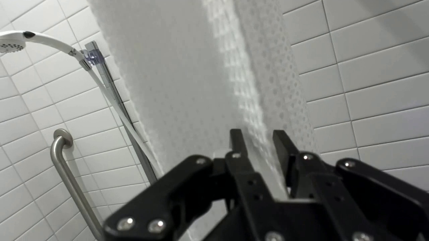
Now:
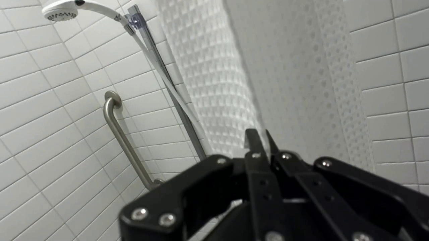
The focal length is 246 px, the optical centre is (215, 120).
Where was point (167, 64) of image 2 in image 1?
[125, 101]
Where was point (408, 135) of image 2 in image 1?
hidden
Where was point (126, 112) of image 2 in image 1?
[77, 152]
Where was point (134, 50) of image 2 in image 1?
[90, 86]
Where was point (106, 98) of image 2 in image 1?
[55, 137]
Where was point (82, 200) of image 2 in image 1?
out of view
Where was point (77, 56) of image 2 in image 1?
[25, 91]
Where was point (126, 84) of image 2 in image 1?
[79, 121]
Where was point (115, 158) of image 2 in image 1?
[61, 206]
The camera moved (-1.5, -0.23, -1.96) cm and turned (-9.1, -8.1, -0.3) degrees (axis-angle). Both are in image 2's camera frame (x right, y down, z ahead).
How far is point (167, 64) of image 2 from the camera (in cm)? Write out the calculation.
Match in image 1: (125, 101)
Lens distortion: small
Corrected for the turn = (125, 101) rotated by (9.1, 8.1, 0.3) degrees = (161, 62)
Disparity in x = 161 - 167 = -6 px, too small to triangulate
Estimated depth ≈ 85.8 cm
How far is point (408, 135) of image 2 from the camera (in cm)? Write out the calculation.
Match in image 1: hidden, so can't triangulate
Estimated depth ≈ 67.3 cm
